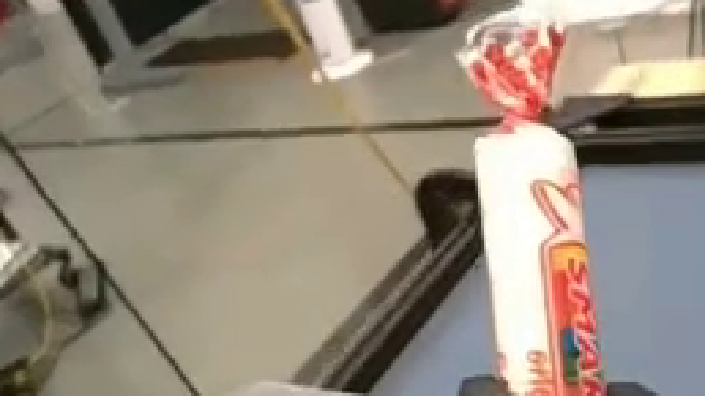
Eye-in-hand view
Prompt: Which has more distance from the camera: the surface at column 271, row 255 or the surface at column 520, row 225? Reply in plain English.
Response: Of the surface at column 520, row 225 and the surface at column 271, row 255, the one sitting further away is the surface at column 271, row 255.

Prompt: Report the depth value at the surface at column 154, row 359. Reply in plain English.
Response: The distance from the camera to the surface at column 154, row 359 comes out to 254 centimeters.

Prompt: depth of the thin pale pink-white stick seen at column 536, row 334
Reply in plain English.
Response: In this image, the depth of the thin pale pink-white stick seen at column 536, row 334 is roughly 10 centimeters.

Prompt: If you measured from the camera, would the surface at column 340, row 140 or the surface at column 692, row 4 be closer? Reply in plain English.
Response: For the surface at column 340, row 140 versus the surface at column 692, row 4, closer to the camera is the surface at column 692, row 4.

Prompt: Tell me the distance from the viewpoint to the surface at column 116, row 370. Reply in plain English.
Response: The z-distance from the camera to the surface at column 116, row 370 is 258 centimeters.

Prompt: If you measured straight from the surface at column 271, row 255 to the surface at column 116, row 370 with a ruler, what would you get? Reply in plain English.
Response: A straight line from the surface at column 271, row 255 to the surface at column 116, row 370 would be 58 centimeters long.

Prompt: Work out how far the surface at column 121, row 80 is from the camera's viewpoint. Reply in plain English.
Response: The surface at column 121, row 80 sits 519 centimeters from the camera.

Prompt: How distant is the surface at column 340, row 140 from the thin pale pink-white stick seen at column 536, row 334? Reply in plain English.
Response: Between the thin pale pink-white stick seen at column 536, row 334 and the surface at column 340, row 140, the distance is 344 centimeters.

